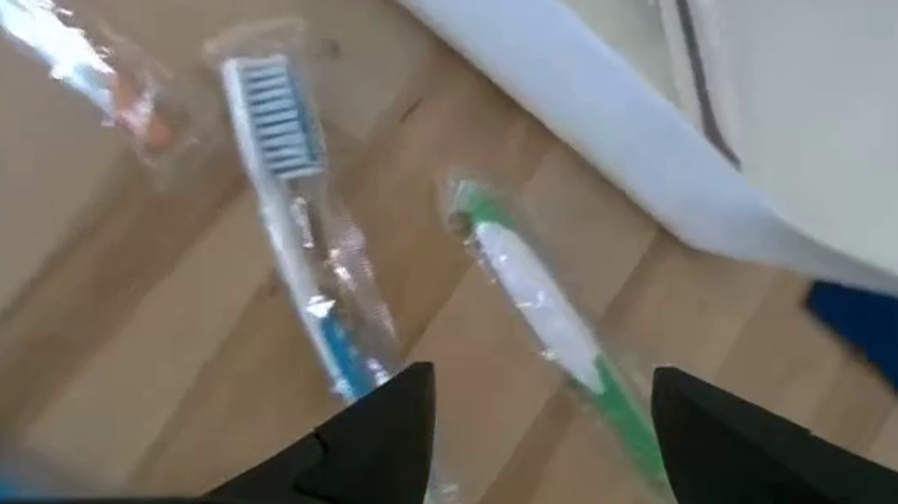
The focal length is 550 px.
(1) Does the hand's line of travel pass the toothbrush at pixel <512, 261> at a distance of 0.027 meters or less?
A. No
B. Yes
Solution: B
